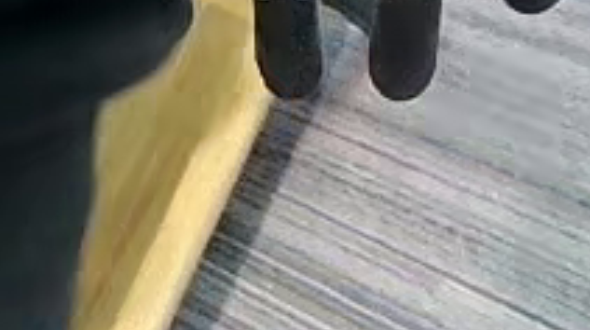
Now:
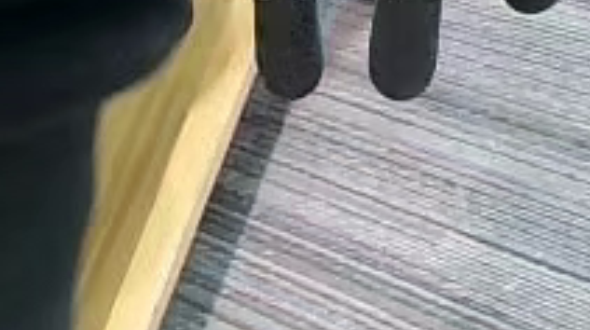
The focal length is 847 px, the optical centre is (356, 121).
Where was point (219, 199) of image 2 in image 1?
[224, 228]
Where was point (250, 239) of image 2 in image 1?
[251, 269]
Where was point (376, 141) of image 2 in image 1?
[381, 183]
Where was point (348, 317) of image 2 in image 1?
out of view
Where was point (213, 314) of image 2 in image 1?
out of view
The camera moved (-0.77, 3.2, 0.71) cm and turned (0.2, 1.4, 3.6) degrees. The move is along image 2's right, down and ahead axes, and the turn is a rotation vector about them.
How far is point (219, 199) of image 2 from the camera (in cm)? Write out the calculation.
Match in image 1: (224, 228)
Lens distortion: small
Corrected for the turn = (224, 228) rotated by (-0.2, -1.4, -3.6) degrees = (210, 240)
Shift in y = 240 - 199 = 41 px
Pixels from centre = 240 - 121 = 119 px
Depth = (focal length × move down - pixels from centre × move ahead) / shift = (847 × 3.2 - 119 × 0.71) / 41 = (2710.4 - 84.49) / 41 = 2625.91 / 41 = 64.0 cm
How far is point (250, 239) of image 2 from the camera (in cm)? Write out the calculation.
Match in image 1: (251, 269)
Lens distortion: small
Corrected for the turn = (251, 269) rotated by (-0.2, -1.4, -3.6) degrees = (240, 280)
Shift in y = 280 - 239 = 41 px
Pixels from centre = 280 - 121 = 159 px
Depth = (focal length × move down - pixels from centre × move ahead) / shift = (847 × 3.2 - 159 × 0.71) / 41 = (2710.4 - 112.89) / 41 = 2597.51 / 41 = 63.4 cm
